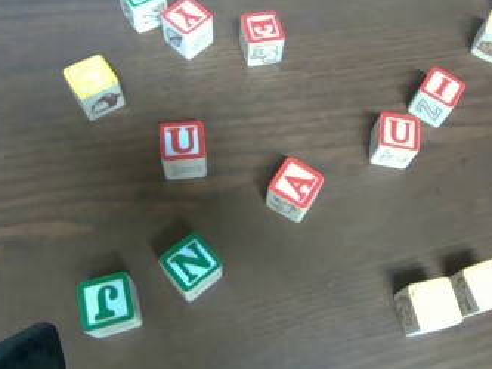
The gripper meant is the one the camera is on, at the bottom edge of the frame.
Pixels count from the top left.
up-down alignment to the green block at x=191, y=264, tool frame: 4.2 inches down
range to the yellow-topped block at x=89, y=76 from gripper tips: 12.2 inches
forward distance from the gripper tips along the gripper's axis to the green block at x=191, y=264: 6.9 inches
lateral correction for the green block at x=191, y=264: left
